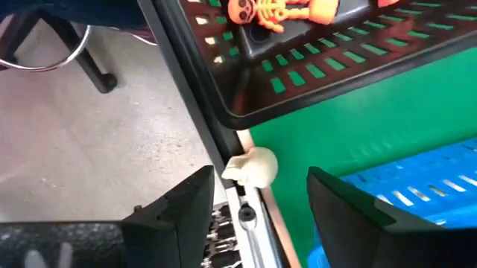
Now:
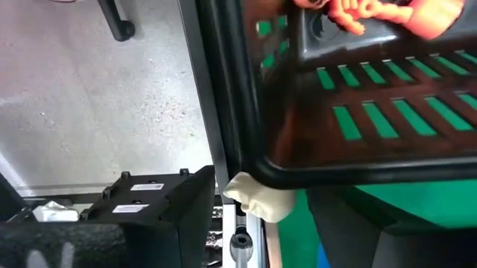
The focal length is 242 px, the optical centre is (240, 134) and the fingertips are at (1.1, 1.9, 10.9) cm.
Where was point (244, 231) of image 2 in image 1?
[247, 206]
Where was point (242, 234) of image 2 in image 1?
[246, 208]
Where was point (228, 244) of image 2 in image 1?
[237, 219]
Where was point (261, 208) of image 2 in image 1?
[253, 180]
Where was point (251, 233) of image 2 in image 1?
[253, 206]
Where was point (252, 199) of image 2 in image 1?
[243, 171]
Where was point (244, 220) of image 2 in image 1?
[245, 198]
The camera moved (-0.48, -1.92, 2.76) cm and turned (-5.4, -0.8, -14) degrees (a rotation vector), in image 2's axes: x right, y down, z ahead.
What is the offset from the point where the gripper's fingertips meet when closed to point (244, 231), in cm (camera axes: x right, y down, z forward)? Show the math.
Same point in image 1: (247, 206)
Lens distortion: small
Corrected for the turn = (247, 206) rotated by (5.4, 0.8, 14) degrees = (236, 182)
Disparity in y = 182 - 231 = -49 px
Pixels from centre = 182 - 134 = 48 px
Depth = (focal length * move down - pixels from centre * move ahead) / disparity = (242 * (-1.92) - 48 * 2.76) / (-49) = (-464.64 - 132.48) / (-49) = -597.12 / (-49) = 12.2 cm
Right of the camera = (x - centre x) * depth / focal length = (244 - 240) * 12.2 / 242 = 0.2 cm
Down from the camera = (y - centre y) * depth / focal length = (231 - 134) * 12.2 / 242 = 4.9 cm
From the fingertips = (right, down, depth) - fingertips = (0.2, 4.9, 12.2) - (1.1, 1.9, 10.9) = (-0.9, 3.0, 1.3) cm
Between the fingers? no
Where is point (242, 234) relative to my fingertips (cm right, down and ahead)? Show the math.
Same point in image 1: (246, 208)
Lens distortion: small
Corrected for the turn = (246, 208) rotated by (5.4, 0.8, 14) degrees = (234, 184)
Disparity in y = 184 - 234 = -50 px
Pixels from centre = 184 - 134 = 50 px
Depth = (focal length * move down - pixels from centre * move ahead) / disparity = (242 * (-1.92) - 50 * 2.76) / (-50) = (-464.64 - 138) / (-50) = -602.64 / (-50) = 12.1 cm
Right of the camera = (x - centre x) * depth / focal length = (242 - 240) * 12.1 / 242 = 0.1 cm
Down from the camera = (y - centre y) * depth / focal length = (234 - 134) * 12.1 / 242 = 5.0 cm
From the fingertips = (right, down, depth) - fingertips = (0.1, 5.0, 12.1) - (1.1, 1.9, 10.9) = (-1.0, 3.1, 1.2) cm
Between the fingers? no
